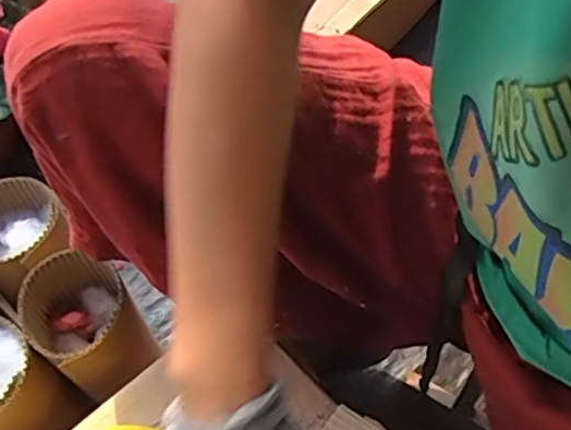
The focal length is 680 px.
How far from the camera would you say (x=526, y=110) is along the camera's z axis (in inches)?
9.54

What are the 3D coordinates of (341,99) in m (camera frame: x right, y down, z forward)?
(0.036, -0.075, 0.437)

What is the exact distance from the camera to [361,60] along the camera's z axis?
45.9cm

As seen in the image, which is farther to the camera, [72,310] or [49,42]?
[72,310]

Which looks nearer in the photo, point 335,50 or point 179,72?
point 179,72

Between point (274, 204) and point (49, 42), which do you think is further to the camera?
point (49, 42)

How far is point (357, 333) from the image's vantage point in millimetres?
558

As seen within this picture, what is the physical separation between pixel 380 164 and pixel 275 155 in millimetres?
128

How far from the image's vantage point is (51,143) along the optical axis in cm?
40.1

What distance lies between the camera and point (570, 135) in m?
0.24

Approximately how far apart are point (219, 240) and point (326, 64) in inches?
6.83

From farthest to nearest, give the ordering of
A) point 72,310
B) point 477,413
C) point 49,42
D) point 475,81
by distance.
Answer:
point 477,413 → point 72,310 → point 49,42 → point 475,81

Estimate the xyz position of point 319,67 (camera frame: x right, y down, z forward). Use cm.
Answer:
(2.2, -9.7, 44.0)

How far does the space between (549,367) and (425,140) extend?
0.533ft

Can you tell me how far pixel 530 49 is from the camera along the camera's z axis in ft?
0.78

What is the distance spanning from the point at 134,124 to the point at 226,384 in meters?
0.17

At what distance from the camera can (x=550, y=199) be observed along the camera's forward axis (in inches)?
9.94

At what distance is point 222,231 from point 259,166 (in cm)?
3.7

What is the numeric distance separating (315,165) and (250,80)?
12.8 centimetres

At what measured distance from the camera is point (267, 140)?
332 mm

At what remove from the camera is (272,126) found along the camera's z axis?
33.2 cm

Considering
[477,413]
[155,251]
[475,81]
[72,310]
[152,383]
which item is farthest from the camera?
[477,413]

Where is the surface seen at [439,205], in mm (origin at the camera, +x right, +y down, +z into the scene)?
(104, -6, 453)
